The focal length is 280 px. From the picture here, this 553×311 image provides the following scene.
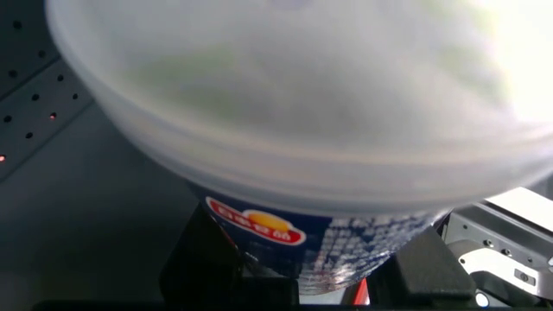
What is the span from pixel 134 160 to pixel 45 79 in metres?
0.094

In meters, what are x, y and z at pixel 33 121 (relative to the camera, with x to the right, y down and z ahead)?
(-0.201, -0.031, 0.233)

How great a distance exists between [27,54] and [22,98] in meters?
0.034

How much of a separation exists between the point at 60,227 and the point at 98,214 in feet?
0.093

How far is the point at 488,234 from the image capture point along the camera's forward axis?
16.38 inches

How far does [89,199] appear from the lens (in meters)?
0.233

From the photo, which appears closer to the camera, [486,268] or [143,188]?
[143,188]

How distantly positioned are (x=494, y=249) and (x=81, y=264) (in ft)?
1.642

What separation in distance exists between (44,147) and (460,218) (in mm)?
520

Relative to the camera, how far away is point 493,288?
369 millimetres

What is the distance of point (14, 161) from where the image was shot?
0.231 meters

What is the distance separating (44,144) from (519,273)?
0.571 meters

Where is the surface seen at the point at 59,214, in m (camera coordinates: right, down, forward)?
(-0.174, 0.045, 0.226)

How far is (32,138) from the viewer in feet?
0.779

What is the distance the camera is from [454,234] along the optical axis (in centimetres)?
40.7

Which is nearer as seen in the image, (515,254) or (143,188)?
(143,188)

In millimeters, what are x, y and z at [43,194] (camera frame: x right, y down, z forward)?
(-191, 30, 231)

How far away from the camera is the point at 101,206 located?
0.232 meters

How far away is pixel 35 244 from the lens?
0.215 m

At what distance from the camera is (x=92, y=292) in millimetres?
204

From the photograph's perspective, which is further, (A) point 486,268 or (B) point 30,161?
(A) point 486,268
